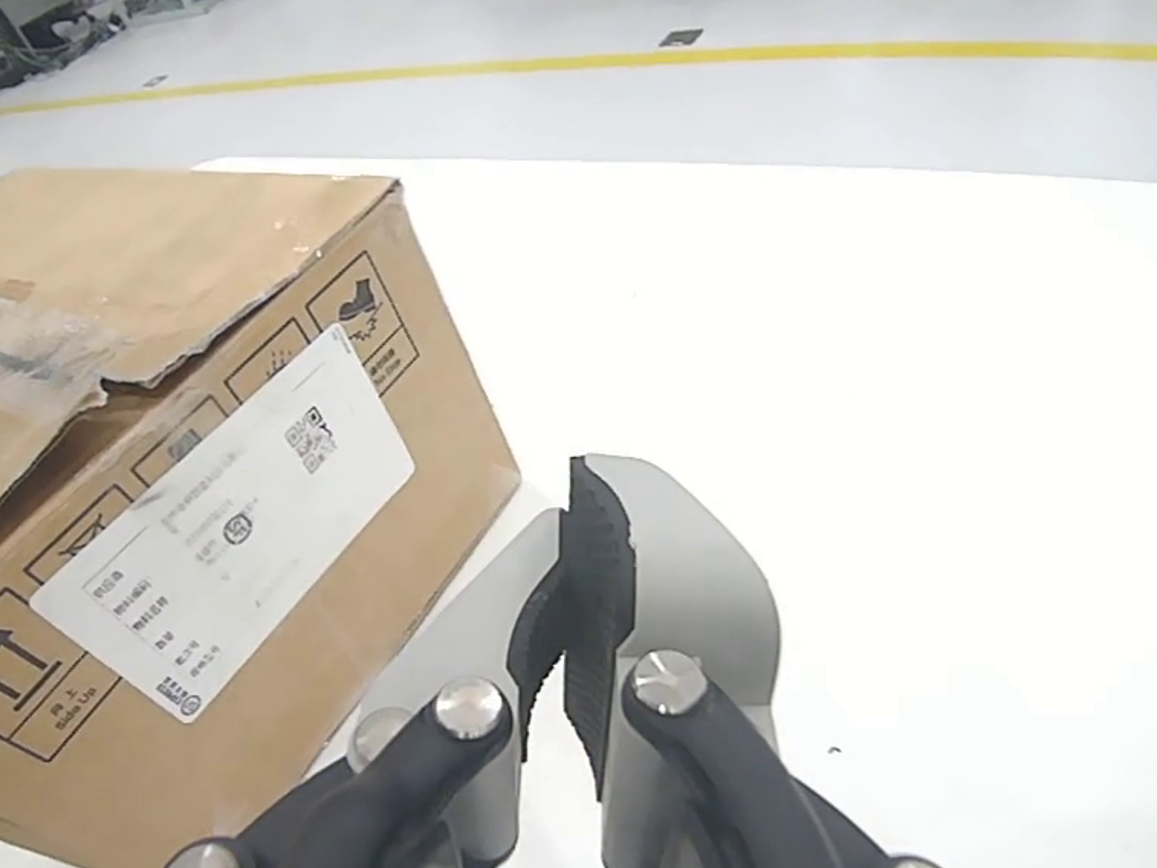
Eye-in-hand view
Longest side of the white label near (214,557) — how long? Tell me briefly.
The object referred to as the white label near (214,557) is roughly 126 mm long.
